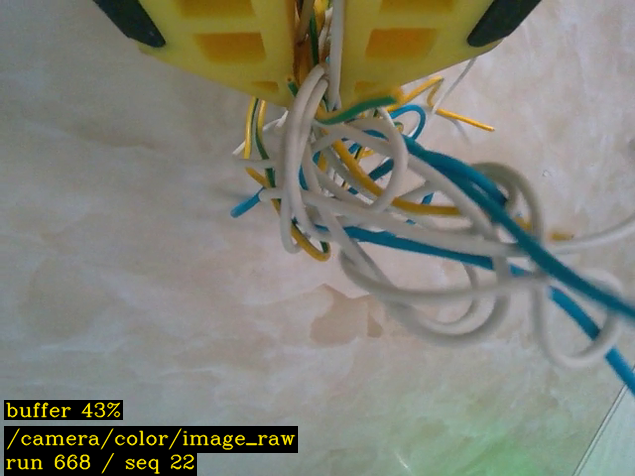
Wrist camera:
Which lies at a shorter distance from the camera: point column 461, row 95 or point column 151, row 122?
point column 151, row 122

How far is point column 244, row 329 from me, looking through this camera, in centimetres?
14.5

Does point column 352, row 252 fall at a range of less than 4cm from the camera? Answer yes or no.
No.

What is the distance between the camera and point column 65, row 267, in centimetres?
11.0

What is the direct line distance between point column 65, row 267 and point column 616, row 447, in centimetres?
46.1

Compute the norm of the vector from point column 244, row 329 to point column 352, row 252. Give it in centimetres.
8.3

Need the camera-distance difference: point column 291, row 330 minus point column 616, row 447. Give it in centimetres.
-19.8

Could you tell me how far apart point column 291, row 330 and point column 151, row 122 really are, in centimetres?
9.2

